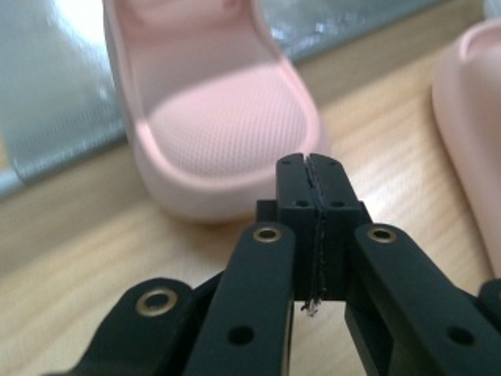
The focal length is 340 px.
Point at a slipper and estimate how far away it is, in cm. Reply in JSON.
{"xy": [221, 115], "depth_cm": 15.0}
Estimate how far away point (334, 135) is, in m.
0.204
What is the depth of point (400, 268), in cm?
6.5
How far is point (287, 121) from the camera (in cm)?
14.6
